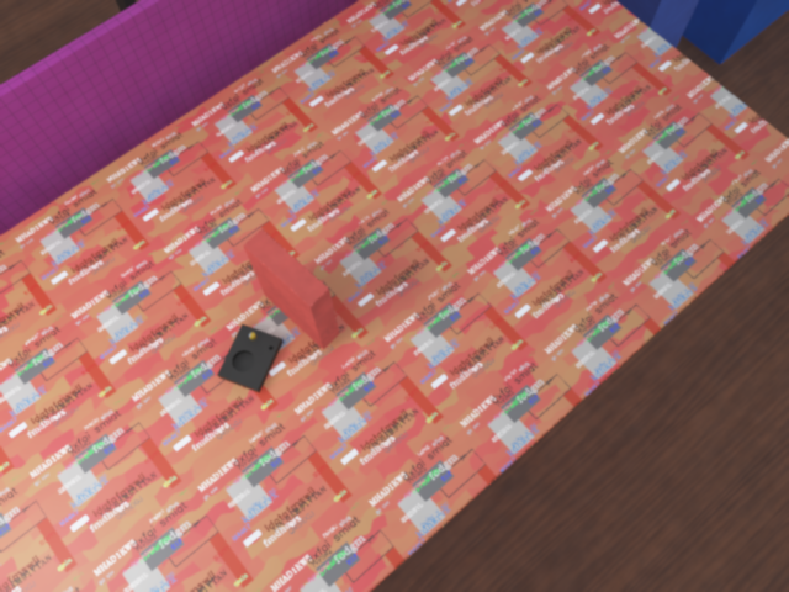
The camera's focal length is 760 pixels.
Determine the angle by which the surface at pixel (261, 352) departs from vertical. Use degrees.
About 90 deg
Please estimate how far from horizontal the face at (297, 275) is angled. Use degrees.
About 0 deg
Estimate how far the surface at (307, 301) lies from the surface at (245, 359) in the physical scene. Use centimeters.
About 22.0 cm
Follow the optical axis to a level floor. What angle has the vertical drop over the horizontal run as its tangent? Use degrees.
About 68 deg
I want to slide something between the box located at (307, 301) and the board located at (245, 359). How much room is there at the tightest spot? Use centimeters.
About 3.4 cm
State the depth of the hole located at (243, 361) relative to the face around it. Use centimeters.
About 1.2 cm
